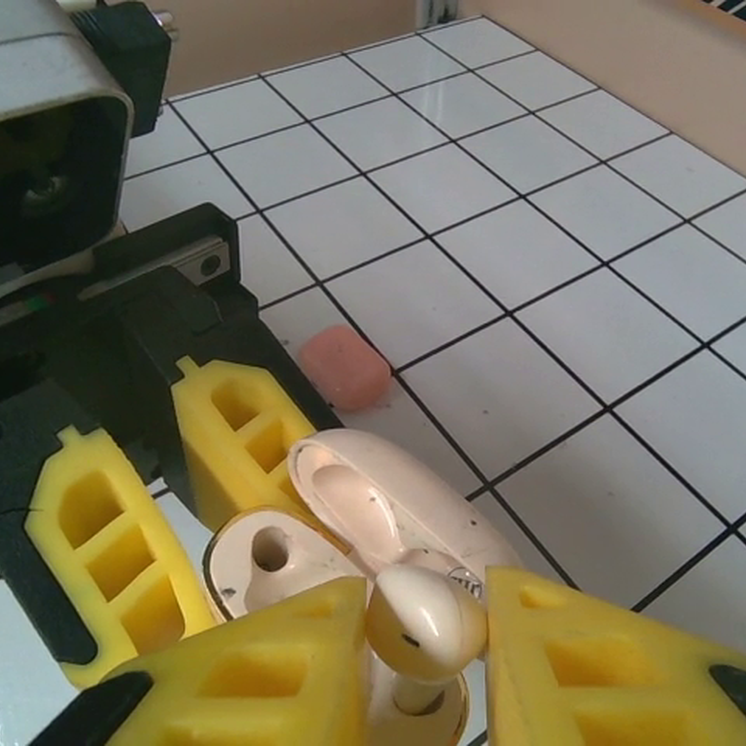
Prompt: is the earbud @ (426,625) thinner than 0.038 meters across
Response: Yes

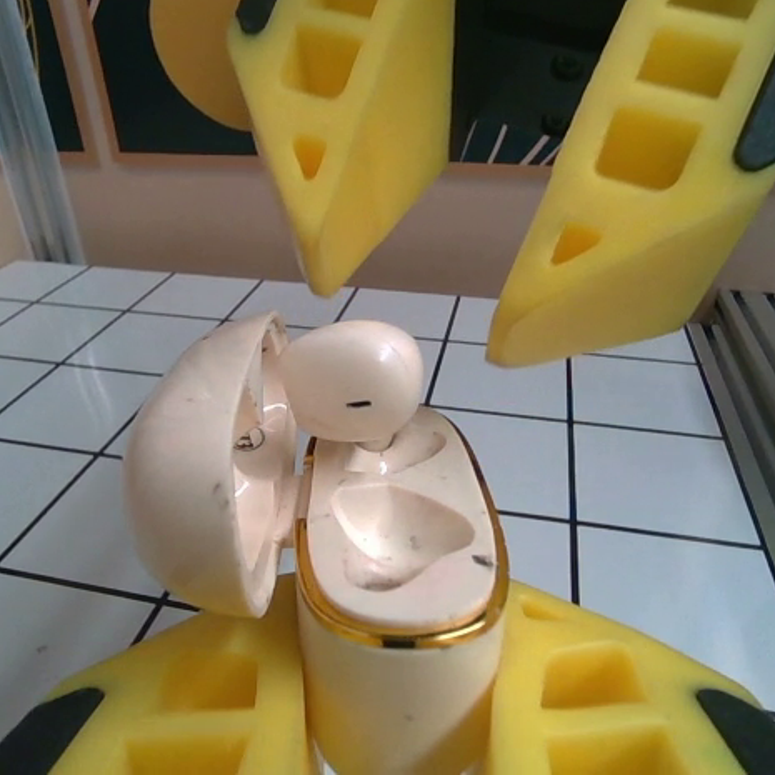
Prompt: is the pale beige curved plastic earbud @ (352,375) thinner than 0.03 meters across
Response: Yes

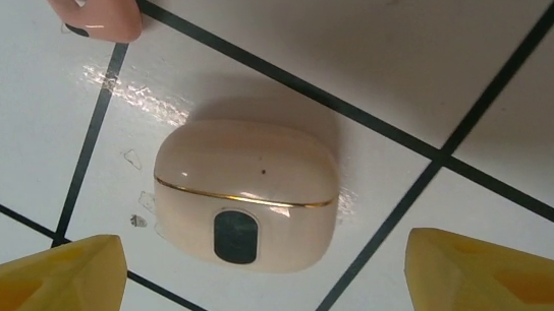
Prompt: is the beige charging case @ (246,191) thinner than 0.021 meters across
Response: No

